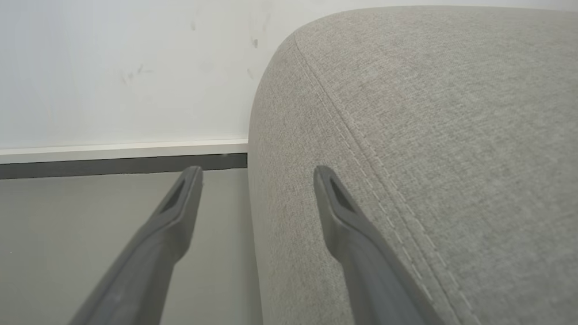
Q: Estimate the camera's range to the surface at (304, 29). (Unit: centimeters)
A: About 25.5 centimeters.
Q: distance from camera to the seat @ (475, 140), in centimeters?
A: Roughly 11.3 centimeters from the viewpoint.
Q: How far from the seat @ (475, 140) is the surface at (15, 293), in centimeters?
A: ~55.1 centimeters
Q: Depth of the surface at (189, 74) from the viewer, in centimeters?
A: Approximately 43.5 centimeters.
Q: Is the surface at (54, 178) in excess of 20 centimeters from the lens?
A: yes
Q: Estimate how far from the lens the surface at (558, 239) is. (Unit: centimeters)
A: It's 8.2 centimeters away.
